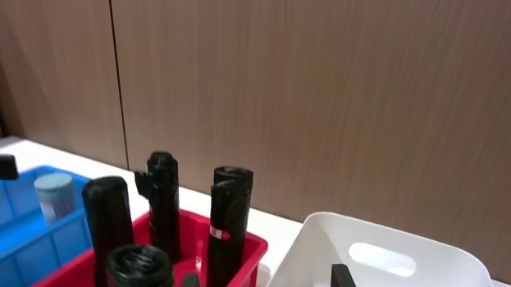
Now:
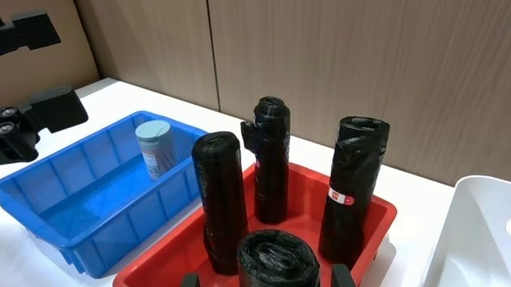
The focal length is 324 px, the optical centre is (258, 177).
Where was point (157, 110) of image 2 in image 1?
[62, 165]
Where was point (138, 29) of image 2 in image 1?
[50, 92]
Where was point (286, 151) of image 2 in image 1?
[175, 196]
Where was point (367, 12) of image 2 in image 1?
[247, 90]
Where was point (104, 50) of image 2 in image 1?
[12, 109]
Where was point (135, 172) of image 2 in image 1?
[31, 224]
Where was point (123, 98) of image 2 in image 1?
[28, 156]
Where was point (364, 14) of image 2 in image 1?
[245, 91]
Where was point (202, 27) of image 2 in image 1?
[112, 94]
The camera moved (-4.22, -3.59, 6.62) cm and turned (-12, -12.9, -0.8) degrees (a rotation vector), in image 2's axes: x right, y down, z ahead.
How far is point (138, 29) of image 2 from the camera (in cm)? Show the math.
Same point in image 1: (50, 92)
Lens distortion: small
Corrected for the turn = (50, 92) rotated by (12, 12.9, 0.8) degrees = (132, 26)
Disparity in x = 132 - 138 = -6 px, too small to triangulate
Estimated depth ≈ 67.8 cm
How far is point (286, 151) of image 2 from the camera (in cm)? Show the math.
Same point in image 1: (175, 196)
Lens distortion: small
Corrected for the turn = (175, 196) rotated by (12, 12.9, 0.8) degrees = (250, 127)
Disparity in x = 250 - 286 = -36 px
Pixels from centre = 250 - 258 = -8 px
Depth = (focal length × move right - pixels from centre × move ahead) / disparity = (324 × (-4.22) - (-8) × 6.62) / (-36) = (-1367.28 - (-52.96)) / (-36) = -1314.32 / (-36) = 36.5 cm
